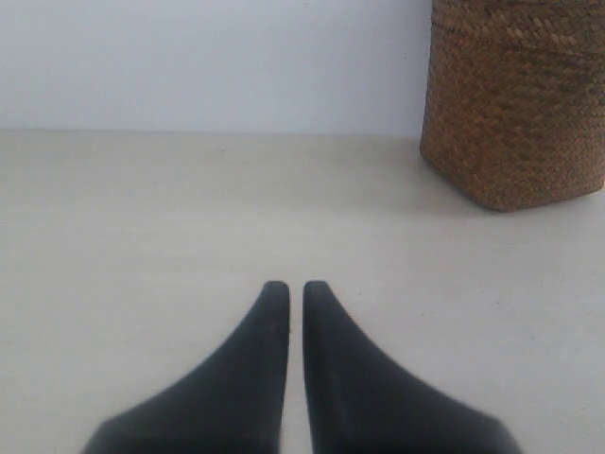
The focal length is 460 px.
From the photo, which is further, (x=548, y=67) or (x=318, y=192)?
(x=318, y=192)

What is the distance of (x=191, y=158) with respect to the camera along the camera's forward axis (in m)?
0.592

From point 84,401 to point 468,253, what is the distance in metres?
0.333

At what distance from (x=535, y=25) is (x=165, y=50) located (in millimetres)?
421

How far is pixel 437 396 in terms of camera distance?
0.060m

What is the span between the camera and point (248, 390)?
64mm

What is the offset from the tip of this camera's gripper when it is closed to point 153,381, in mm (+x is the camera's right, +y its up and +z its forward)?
(-100, -85, 194)

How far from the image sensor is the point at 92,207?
0.492m

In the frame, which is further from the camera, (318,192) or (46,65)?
(46,65)

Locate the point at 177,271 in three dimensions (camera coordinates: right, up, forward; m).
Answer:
(-0.108, -0.057, 0.406)

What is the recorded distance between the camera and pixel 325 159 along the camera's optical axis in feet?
1.953

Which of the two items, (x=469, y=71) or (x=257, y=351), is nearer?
(x=257, y=351)

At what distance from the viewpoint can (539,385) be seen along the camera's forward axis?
0.317m

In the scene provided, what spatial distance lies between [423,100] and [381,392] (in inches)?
24.29

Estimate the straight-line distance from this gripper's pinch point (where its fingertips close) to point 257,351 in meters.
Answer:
0.045

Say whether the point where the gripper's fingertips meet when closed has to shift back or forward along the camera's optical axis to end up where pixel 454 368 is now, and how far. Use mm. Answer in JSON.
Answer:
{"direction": "forward", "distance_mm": 208}

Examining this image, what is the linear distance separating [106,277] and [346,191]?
0.264m

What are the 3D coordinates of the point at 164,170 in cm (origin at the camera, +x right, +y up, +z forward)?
(-16.4, 4.3, 56.2)

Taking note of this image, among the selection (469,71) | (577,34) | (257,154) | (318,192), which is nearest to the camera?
(577,34)

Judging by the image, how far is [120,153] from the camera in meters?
0.600

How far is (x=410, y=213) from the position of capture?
19.37 inches

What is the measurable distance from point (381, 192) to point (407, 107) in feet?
0.571

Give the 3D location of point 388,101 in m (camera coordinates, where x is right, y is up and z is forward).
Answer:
(0.120, 0.142, 0.635)

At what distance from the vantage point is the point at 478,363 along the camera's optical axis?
1.087ft

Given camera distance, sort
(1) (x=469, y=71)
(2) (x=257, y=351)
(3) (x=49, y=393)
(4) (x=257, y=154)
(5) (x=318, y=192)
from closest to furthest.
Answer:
(2) (x=257, y=351), (3) (x=49, y=393), (1) (x=469, y=71), (5) (x=318, y=192), (4) (x=257, y=154)

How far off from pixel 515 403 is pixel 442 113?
1.008 ft

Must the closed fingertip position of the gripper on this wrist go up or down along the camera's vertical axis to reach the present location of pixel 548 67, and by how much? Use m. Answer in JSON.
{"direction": "up", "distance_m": 0.152}
